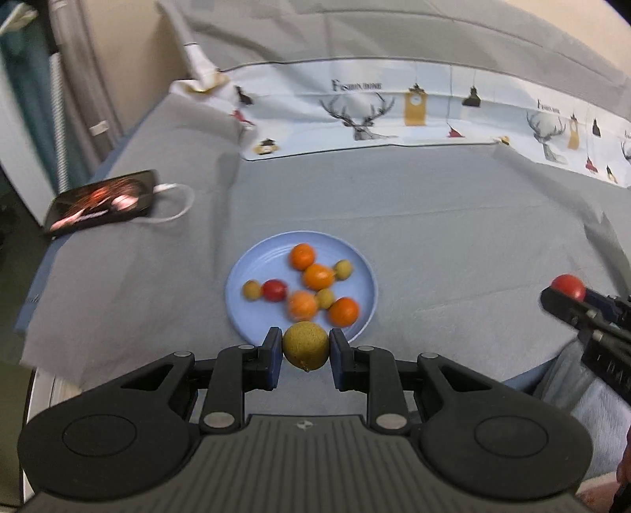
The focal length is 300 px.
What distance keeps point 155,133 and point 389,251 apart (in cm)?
41.6

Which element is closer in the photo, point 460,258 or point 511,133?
point 460,258

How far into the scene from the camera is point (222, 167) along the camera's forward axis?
460 mm

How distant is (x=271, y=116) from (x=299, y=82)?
0.111 meters

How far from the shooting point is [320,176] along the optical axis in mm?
573

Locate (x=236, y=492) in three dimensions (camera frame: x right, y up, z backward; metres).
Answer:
(-0.012, -0.040, -0.038)

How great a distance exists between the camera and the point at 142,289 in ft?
0.881

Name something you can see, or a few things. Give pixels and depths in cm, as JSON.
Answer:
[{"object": "blue plate", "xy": [236, 300], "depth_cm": 38.2}, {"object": "yellow-green fruit", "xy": [305, 349], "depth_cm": 13.0}, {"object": "printed sheet", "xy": [374, 118], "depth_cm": 67.8}, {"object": "phone", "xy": [102, 203], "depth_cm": 28.5}]

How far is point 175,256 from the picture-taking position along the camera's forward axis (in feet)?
1.066

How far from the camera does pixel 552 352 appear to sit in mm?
323

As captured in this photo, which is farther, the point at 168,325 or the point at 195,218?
the point at 195,218

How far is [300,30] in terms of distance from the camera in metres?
0.518

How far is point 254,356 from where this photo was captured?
0.343 ft

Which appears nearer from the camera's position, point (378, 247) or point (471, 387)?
point (471, 387)

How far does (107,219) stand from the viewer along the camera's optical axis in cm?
27.5

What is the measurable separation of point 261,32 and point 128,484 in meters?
0.748

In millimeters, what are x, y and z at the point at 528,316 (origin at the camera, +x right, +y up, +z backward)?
(350, -84, -365)

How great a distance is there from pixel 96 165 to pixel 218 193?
621mm
